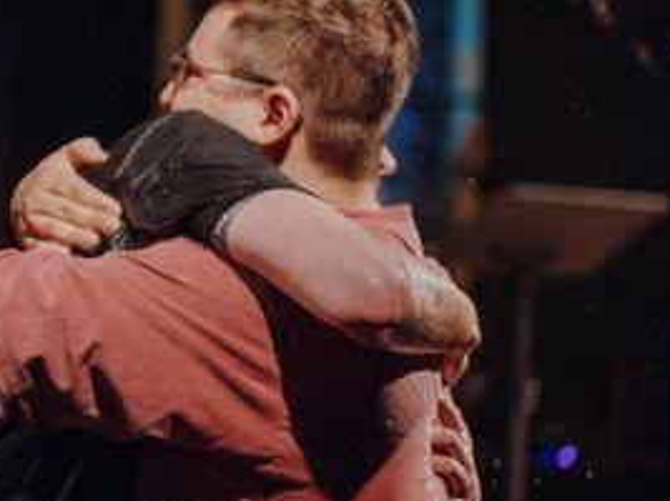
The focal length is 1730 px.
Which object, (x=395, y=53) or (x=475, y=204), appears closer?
(x=395, y=53)

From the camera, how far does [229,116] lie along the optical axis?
70.8 inches

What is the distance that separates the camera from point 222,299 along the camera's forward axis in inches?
64.1

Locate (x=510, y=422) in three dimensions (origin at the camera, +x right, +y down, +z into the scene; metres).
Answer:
(0.56, 0.55, 5.63)

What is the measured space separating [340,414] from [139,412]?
208mm

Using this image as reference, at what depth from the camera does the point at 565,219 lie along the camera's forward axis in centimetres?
512

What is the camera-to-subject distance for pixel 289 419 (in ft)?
5.42

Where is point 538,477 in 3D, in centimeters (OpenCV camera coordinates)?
(70, 78, 607)

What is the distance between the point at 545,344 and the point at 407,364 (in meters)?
5.11

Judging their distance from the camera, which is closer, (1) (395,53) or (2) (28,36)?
(1) (395,53)

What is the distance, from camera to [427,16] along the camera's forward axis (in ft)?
23.1

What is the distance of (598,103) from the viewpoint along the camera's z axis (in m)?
6.63

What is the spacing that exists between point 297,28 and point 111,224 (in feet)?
0.94

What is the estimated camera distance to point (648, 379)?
648cm

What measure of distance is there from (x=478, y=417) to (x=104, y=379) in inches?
189

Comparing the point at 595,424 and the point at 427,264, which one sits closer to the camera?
the point at 427,264

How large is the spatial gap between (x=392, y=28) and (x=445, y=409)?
1.57 ft

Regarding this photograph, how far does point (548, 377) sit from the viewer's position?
667 cm

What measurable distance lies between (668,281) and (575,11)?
3.52 feet

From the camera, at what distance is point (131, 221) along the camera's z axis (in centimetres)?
169

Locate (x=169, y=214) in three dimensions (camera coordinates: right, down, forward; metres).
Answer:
(-0.16, -0.03, 1.64)
